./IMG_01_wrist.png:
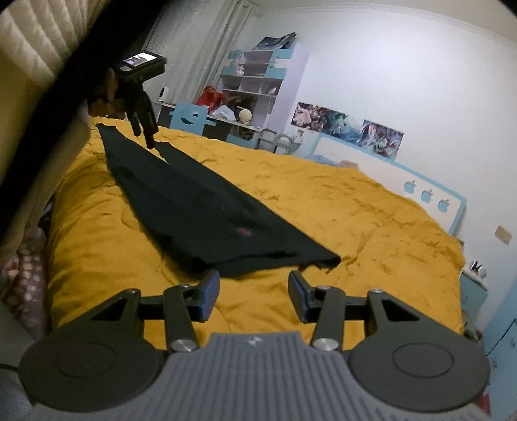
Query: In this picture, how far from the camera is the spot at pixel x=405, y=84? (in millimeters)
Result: 1634 millimeters
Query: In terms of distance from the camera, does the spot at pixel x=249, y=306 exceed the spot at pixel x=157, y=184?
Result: Nope
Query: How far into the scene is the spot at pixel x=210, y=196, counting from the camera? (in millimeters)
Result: 462 millimeters
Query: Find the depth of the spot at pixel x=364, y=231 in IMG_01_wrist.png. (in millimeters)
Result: 758 millimeters
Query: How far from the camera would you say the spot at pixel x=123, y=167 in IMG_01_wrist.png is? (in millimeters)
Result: 405 millimeters
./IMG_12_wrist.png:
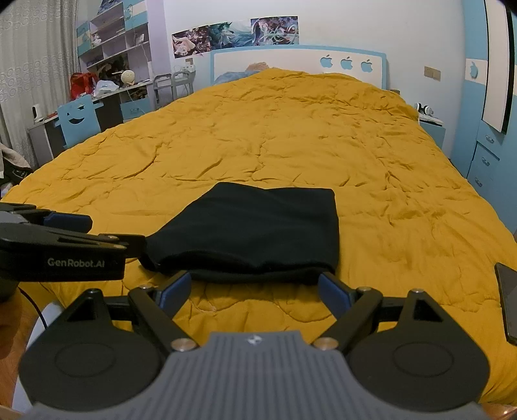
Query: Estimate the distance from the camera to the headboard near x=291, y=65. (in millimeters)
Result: 1698 millimeters
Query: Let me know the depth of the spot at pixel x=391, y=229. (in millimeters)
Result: 327 millimeters
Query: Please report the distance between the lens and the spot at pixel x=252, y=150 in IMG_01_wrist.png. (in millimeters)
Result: 1463 millimeters
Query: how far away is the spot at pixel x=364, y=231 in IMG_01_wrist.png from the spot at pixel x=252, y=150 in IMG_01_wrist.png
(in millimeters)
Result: 930 millimeters
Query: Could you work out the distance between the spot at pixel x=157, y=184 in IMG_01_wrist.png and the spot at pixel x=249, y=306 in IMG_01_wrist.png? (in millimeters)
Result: 310 millimeters
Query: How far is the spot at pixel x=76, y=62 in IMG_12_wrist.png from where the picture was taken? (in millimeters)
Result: 1770 millimeters
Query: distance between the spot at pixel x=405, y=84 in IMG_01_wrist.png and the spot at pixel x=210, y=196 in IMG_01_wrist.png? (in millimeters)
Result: 2203 millimeters
